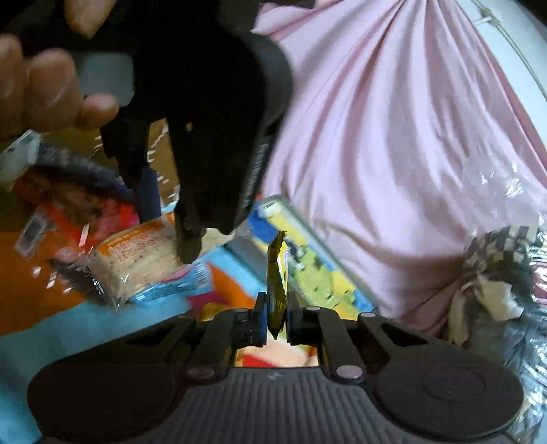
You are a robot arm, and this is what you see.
Need depth of the pink pillow near column 394, row 136 from the camera.
A: 20.5 inches B: 4.9 inches C: 10.0 inches D: 2.4 inches
-> A: 20.5 inches
i need the depth for the spot at pixel column 319, row 108
A: 10.5 inches B: 5.5 inches C: 20.2 inches
-> C: 20.2 inches
What depth does the camera see the spot at pixel column 312, row 162 at?
A: 45.4 inches B: 99.6 inches C: 20.7 inches
-> C: 20.7 inches
